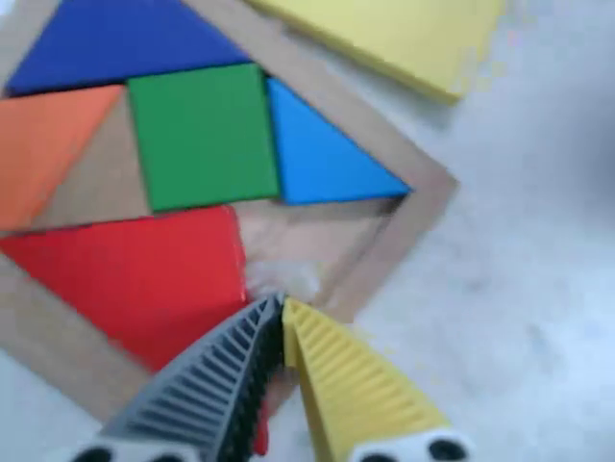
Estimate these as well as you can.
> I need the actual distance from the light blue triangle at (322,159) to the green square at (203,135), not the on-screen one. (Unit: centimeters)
3.2 centimeters.
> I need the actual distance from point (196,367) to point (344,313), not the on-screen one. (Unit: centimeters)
4.5 centimeters.
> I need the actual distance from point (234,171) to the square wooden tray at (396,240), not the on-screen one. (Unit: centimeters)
4.8 centimeters.
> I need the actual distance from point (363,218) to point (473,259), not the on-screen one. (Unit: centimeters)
3.5 centimeters.
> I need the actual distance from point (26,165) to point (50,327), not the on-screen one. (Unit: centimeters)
4.7 centimeters.
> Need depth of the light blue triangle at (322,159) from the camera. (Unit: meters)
0.117 meters.
